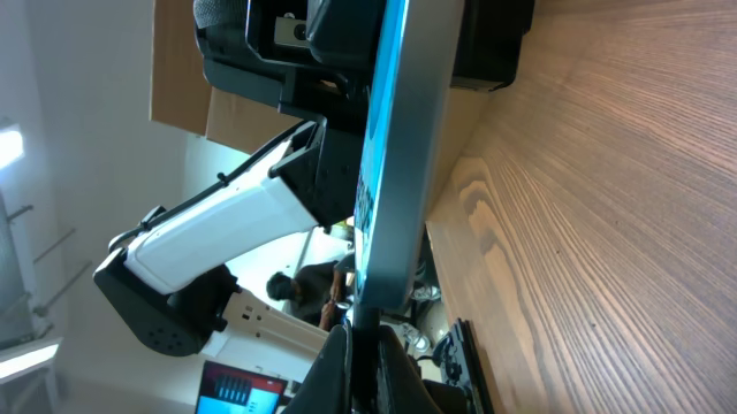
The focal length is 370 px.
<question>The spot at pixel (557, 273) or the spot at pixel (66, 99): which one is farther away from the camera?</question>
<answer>spot at pixel (66, 99)</answer>
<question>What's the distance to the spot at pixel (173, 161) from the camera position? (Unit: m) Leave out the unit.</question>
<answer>2.60</answer>
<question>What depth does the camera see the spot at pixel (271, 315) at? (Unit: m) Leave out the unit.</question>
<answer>0.40</answer>
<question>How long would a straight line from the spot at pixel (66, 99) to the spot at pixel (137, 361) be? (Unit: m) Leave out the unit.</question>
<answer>2.19</answer>
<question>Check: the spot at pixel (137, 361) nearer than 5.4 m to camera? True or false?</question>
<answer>true</answer>
